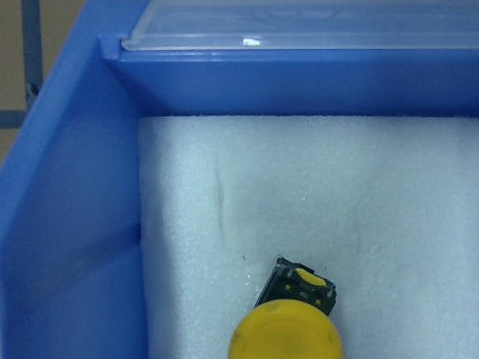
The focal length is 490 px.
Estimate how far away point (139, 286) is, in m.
0.239
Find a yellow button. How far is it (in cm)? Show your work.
Pixel: (285, 356)
Edge pixels: (228, 356), (342, 356)
Size in pixels = 342 - 228 = 114 px
True size: about 3.8 cm
Distance = focal length * true size / size in pixels = 490 * 3.8 / 114 = 16.3 cm
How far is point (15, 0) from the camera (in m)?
0.260
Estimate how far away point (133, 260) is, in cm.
23.3
